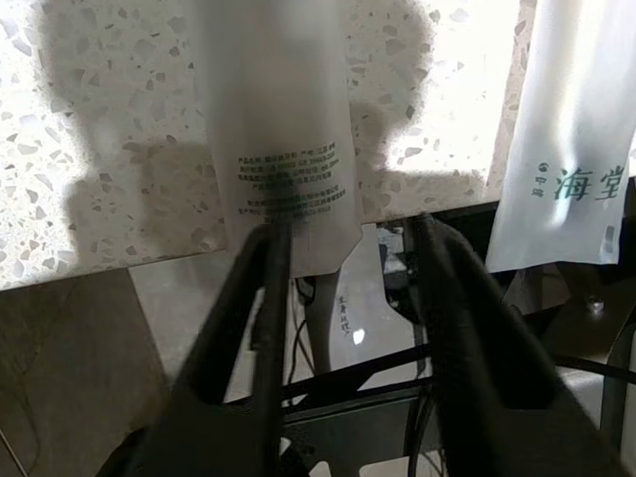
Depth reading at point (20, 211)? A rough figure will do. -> 149 mm
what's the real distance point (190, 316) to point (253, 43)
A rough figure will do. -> 1166 mm
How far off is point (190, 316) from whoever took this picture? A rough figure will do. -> 1237 mm
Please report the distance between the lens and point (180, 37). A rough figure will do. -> 134 mm
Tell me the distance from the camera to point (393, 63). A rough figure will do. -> 142 mm
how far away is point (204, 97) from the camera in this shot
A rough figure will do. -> 134 mm
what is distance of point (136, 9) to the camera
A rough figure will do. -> 131 mm
